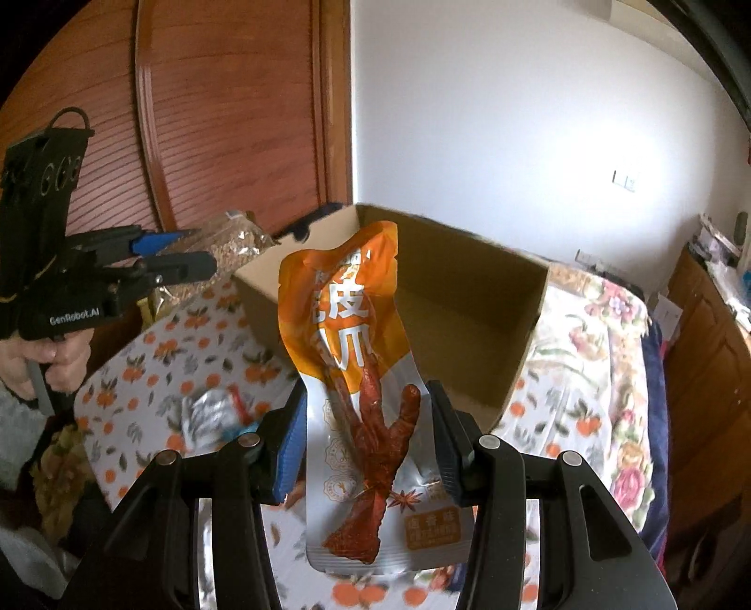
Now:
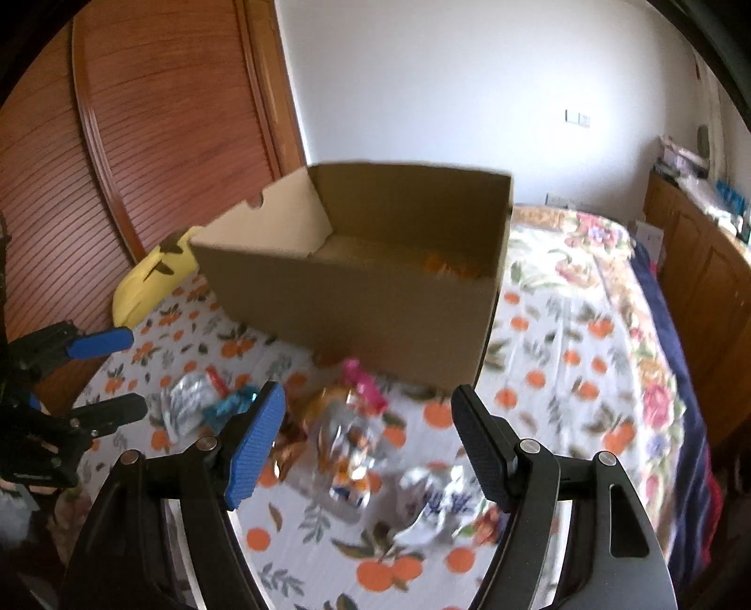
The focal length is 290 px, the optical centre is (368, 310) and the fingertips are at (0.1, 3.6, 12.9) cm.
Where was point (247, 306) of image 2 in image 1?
[275, 335]
